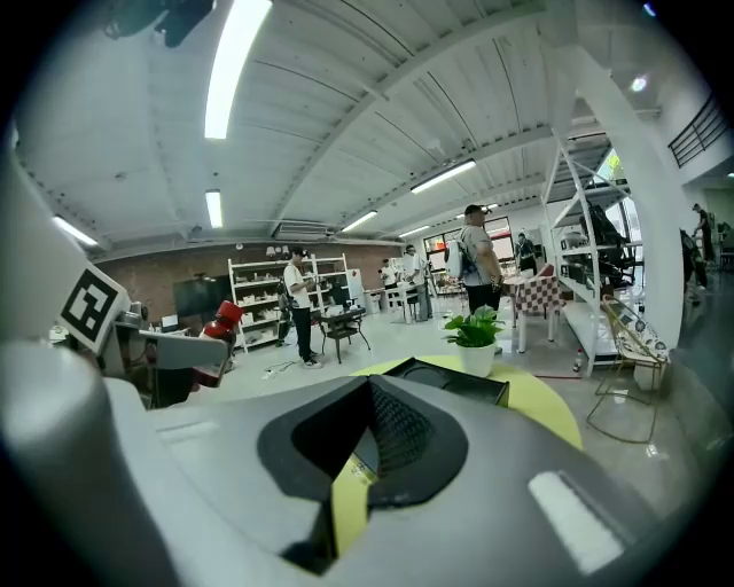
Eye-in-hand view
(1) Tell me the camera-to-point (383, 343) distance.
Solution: 2.6 meters
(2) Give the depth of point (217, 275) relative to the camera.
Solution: 3.1 meters
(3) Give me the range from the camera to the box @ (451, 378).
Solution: 0.3 meters
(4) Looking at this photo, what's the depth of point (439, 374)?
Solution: 0.3 meters
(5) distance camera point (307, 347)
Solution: 2.1 meters
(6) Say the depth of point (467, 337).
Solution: 0.4 meters
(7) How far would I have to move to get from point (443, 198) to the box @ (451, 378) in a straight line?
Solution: 4.4 meters
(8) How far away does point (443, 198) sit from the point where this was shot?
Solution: 3.7 meters
